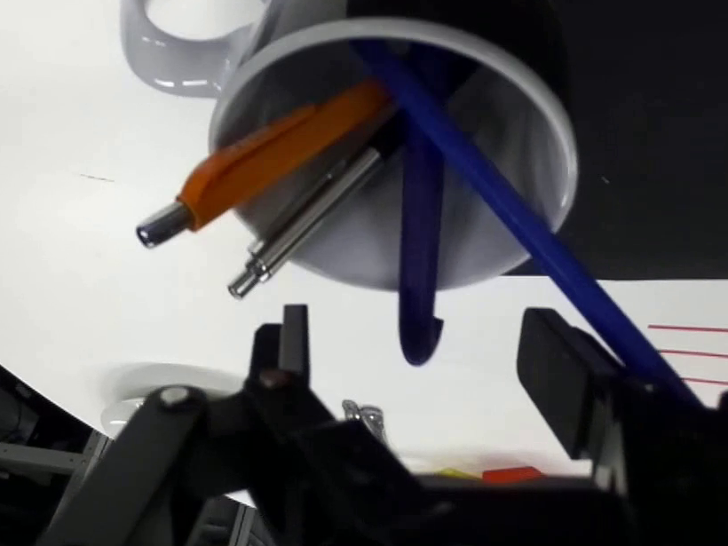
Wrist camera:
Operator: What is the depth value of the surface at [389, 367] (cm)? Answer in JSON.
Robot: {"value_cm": 45.1}
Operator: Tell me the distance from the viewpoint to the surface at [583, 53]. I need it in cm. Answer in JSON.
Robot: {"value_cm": 23.9}
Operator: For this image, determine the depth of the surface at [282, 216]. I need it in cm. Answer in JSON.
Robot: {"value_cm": 17.8}
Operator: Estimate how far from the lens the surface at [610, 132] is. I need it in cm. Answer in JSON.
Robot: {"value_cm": 26.4}
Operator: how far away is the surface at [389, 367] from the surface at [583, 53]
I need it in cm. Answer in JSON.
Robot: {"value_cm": 26.4}
